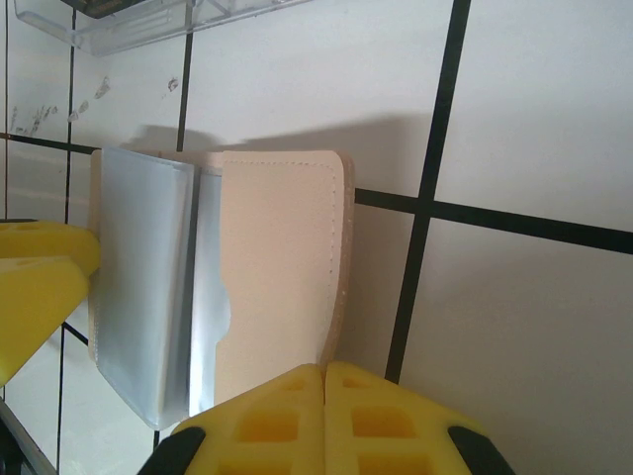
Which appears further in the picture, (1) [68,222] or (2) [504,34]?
(1) [68,222]

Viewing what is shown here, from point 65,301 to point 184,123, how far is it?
0.247 ft

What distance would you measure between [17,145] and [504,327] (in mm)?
302

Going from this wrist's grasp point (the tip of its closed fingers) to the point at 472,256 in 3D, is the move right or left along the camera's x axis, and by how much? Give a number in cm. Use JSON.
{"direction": "right", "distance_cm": 3.3}

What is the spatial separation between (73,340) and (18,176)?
0.121 metres

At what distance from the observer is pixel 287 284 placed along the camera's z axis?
0.346 ft

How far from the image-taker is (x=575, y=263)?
0.075 meters

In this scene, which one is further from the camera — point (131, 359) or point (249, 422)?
point (131, 359)

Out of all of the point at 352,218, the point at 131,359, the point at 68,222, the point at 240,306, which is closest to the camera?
the point at 352,218

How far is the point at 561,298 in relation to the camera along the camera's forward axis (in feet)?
0.252

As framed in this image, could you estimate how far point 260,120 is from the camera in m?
0.123

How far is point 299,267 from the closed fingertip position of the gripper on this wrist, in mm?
30

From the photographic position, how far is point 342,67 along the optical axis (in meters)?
0.104

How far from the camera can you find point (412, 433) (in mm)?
65

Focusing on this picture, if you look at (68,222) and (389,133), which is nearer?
(389,133)

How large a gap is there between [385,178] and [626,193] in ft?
0.159

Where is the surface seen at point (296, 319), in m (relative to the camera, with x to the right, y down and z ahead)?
(-0.005, 0.021, 0.104)

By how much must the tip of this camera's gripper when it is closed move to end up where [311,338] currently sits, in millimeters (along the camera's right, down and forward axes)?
(-3, -9, 8)

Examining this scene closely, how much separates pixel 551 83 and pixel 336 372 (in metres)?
0.073

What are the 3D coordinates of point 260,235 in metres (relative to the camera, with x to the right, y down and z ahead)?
(-0.016, -0.002, 0.111)

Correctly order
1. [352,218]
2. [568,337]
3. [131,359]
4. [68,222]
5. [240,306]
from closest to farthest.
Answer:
[568,337], [352,218], [240,306], [131,359], [68,222]

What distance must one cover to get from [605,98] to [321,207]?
6.0cm

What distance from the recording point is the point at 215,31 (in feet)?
0.437

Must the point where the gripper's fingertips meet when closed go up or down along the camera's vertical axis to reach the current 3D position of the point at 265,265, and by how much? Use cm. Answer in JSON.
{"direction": "up", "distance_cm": 2.8}

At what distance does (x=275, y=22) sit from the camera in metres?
0.117

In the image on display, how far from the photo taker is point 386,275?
99 millimetres

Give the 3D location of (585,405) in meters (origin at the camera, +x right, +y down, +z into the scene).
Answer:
(0.052, 0.032, 0.075)
